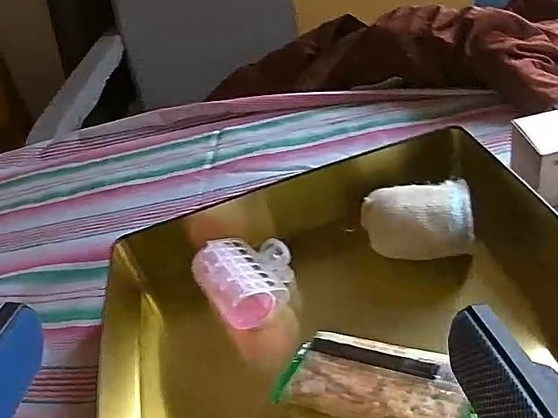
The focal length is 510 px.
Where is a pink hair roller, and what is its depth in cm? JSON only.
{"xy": [242, 285], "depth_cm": 31.8}
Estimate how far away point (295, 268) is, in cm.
36.3
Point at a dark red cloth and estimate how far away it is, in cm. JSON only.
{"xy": [479, 47], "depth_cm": 45.1}
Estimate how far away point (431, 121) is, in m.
0.47
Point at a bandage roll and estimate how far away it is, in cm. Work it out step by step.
Location: (416, 218)
Opposite edges: (413, 184), (421, 261)
Size in pixels = sqrt((421 - 413)**2 + (261 - 184)**2) = 77 px
Real size ~ 5.1 cm
Depth = focal length * real size / size in pixels = 510 * 5.1 / 77 = 33.8 cm
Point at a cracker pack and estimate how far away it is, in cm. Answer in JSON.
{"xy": [372, 395], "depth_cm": 23.8}
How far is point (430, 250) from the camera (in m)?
0.31
